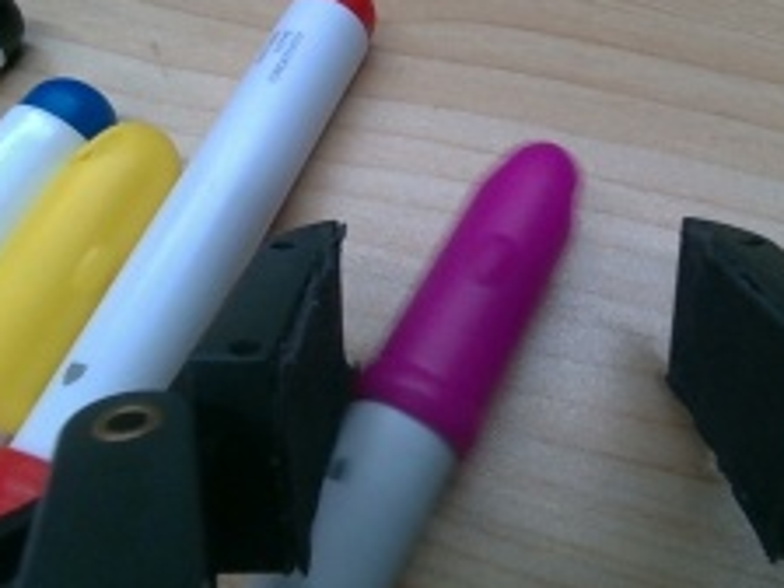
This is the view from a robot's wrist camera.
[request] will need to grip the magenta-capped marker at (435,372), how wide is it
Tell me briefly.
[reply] Close to 1.5 cm.
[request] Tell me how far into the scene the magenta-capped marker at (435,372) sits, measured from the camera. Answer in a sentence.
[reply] The camera is 9.4 cm from the magenta-capped marker at (435,372).
